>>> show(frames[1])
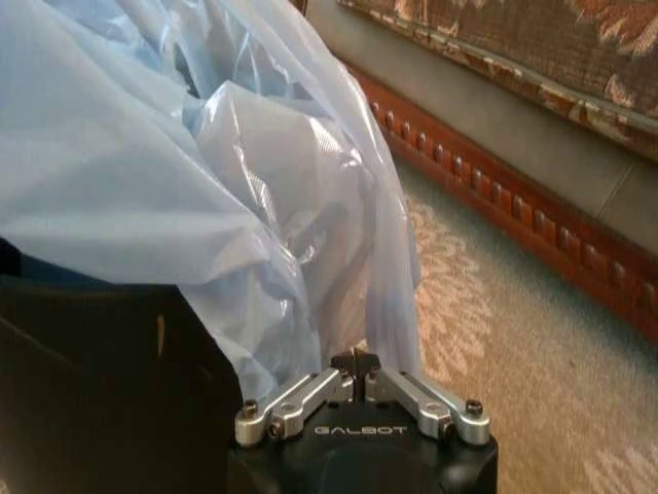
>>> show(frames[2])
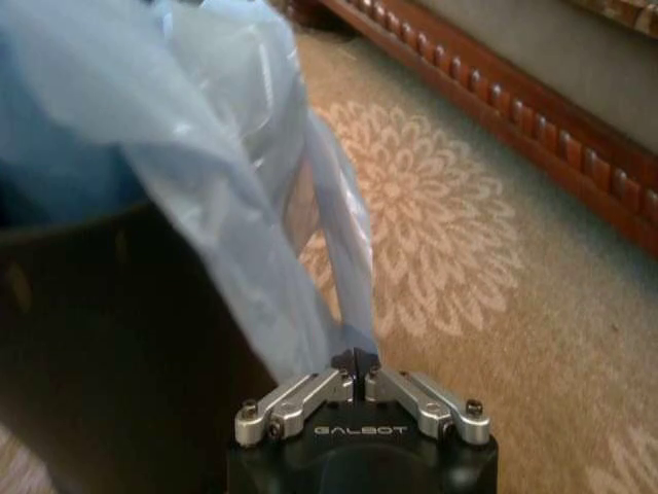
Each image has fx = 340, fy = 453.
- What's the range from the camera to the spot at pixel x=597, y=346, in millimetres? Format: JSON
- {"answer_mm": 458}
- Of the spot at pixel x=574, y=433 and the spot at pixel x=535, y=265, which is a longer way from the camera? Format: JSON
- {"answer": "spot at pixel x=535, y=265"}
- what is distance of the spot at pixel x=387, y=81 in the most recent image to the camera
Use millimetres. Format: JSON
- {"answer_mm": 787}
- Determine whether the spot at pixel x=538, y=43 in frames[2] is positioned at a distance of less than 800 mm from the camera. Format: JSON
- {"answer": true}
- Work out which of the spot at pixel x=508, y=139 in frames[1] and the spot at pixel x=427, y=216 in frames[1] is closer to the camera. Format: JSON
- {"answer": "spot at pixel x=508, y=139 in frames[1]"}
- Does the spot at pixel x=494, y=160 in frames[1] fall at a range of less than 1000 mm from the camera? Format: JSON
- {"answer": true}
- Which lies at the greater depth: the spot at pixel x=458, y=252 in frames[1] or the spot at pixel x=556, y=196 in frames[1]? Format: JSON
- {"answer": "spot at pixel x=458, y=252 in frames[1]"}
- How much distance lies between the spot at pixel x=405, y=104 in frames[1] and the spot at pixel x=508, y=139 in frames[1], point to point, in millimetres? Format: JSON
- {"answer_mm": 199}
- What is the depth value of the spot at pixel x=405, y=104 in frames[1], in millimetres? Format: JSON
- {"answer_mm": 671}
